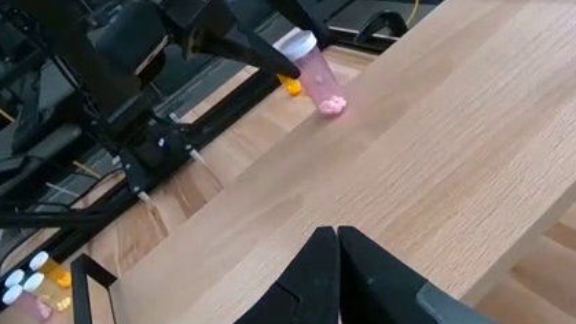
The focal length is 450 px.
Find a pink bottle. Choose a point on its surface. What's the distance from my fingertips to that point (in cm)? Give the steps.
Where the fingertips would meet: at (342, 243), depth ~ 10.9 cm
Pink bottle: at (300, 50), depth ~ 29.4 cm
Forward = object depth - fingertip depth = 29.4 - 10.9 = 18.5 cm
Right of the fingertips ~ -1.0 cm
Down from the fingertips ~ -9.6 cm
Straight-line distance = sqrt(forward**2 + right**2 + down**2) = sqrt(18.5**2 + (-1.0)**2 + (-9.6)**2) = 20.9 cm
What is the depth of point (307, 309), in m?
0.07
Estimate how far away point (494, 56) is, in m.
0.29
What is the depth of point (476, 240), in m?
0.20
